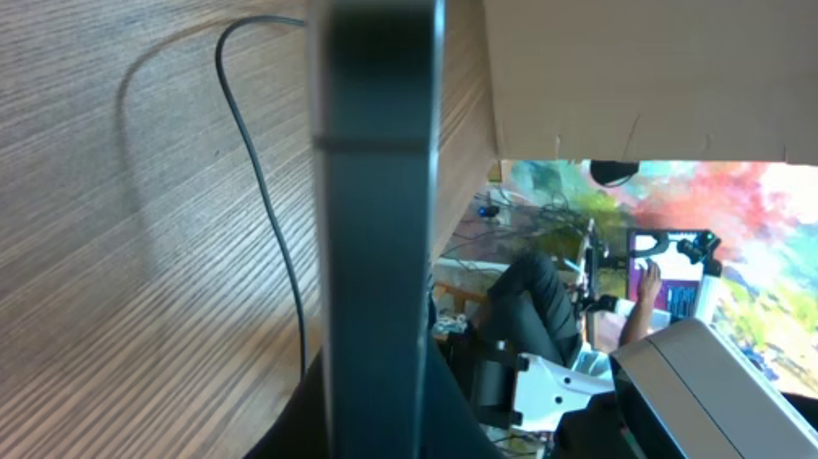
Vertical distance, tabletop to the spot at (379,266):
24.7 centimetres.
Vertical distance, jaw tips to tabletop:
22.8 centimetres.
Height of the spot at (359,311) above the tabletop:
24.4 centimetres.
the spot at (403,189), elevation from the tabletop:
25.0 centimetres.
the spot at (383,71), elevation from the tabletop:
25.0 centimetres.
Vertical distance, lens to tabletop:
27.3 centimetres.
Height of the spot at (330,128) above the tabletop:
24.5 centimetres.
